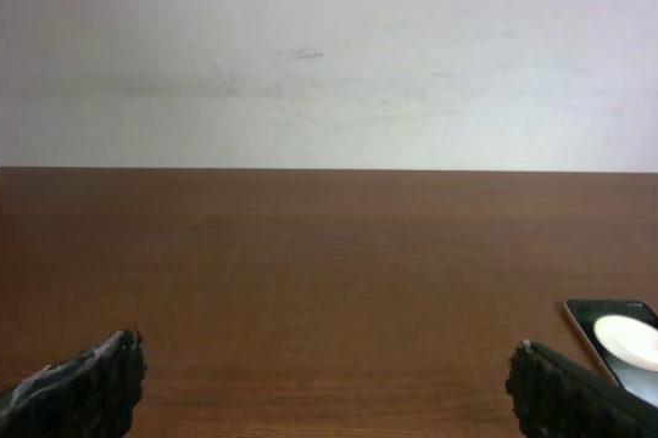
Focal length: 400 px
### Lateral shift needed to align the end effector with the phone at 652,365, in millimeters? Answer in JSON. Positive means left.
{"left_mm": -238}

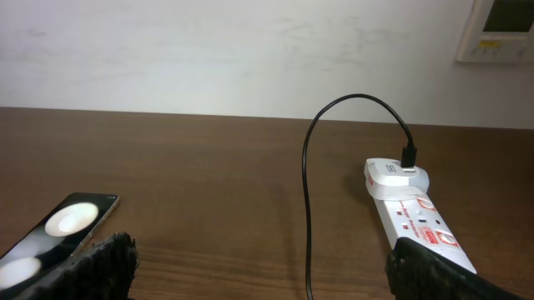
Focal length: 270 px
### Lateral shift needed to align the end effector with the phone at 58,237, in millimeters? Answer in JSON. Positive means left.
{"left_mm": 236}

